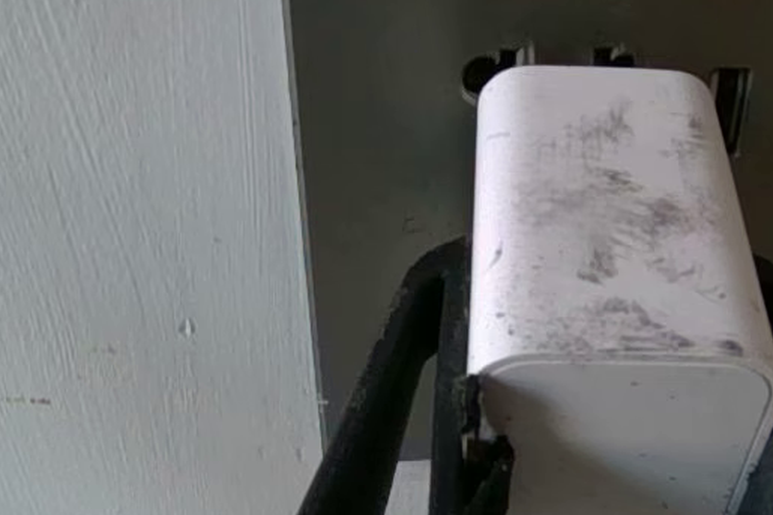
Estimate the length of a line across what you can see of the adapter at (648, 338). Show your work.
Physical size ≈ 3.0 cm
Edge pixels: (467, 369), (767, 318)
Size in the image = sqrt((767 - 467)^2 + (369 - 318)^2) = 304 px
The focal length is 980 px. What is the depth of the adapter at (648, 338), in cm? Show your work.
Depth = focal length * physical size / size in the image = 980 * 3.0 / 304 = 9.7 cm
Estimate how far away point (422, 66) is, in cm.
13.3
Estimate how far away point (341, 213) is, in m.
0.14
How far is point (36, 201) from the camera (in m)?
0.15
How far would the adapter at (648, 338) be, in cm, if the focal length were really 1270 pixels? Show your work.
Depth = focal length * physical size / size in the image = 1270 * 3.0 / 304 = 12.5 cm
